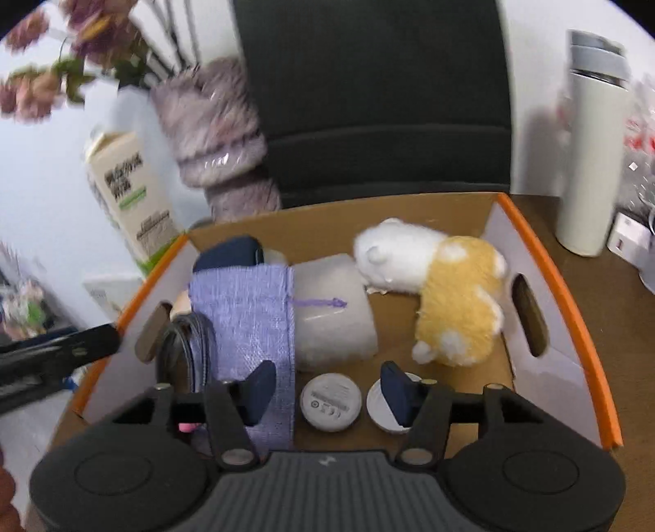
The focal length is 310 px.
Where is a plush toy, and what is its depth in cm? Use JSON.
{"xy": [446, 294], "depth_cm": 20.9}
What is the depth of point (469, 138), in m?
0.236
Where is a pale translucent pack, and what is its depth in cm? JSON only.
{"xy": [331, 311], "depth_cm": 22.0}
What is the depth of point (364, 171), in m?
0.293
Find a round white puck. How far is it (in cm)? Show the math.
Position in the image: (331, 401)
Endpoints: (299, 403), (362, 403)
Size in the image = 362 - 299 = 63 px
True size ~ 4.2 cm
Distance = focal length * true size / size in the image = 310 * 4.2 / 63 = 20.7 cm
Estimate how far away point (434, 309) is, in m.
0.212
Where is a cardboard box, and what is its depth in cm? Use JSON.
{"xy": [548, 282], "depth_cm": 17.4}
